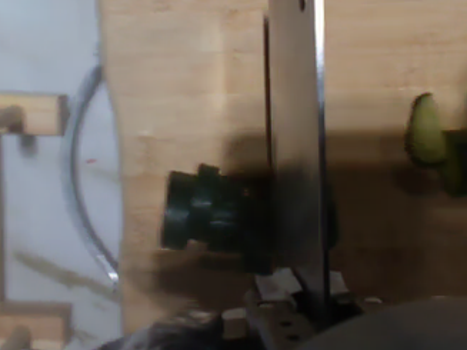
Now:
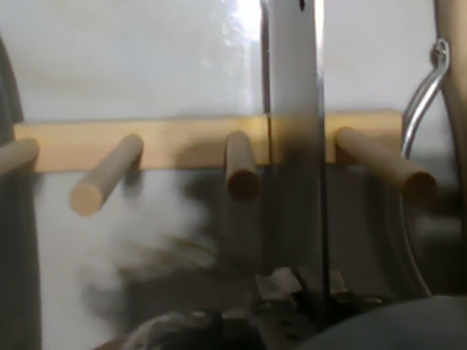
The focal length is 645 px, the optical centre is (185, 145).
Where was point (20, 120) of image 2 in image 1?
out of view
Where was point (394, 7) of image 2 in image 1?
[71, 13]
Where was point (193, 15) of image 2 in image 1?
out of view
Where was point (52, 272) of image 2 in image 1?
out of view
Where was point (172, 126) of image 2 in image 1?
out of view
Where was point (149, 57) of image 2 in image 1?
out of view
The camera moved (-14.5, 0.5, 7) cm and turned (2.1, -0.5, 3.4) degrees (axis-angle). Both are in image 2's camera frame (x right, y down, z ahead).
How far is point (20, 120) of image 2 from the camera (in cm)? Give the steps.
Match in image 1: out of view, so can't triangulate
Depth: about 27.7 cm
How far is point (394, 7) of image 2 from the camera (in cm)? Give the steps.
Match in image 1: (71, 13)
Lens distortion: small
Corrected for the turn = (71, 13) rotated by (-2.1, 0.5, -3.4) degrees = (71, 44)
Disparity in x = 71 - 394 = -323 px
Pixels from centre = 71 - 185 = -114 px
Depth = (focal length * move right - pixels from centre * move ahead) / disparity = (645 * (-14.5) - (-114) * 7) / (-323) = (-9352.5 - (-798)) / (-323) = -8554.5 / (-323) = 26.5 cm
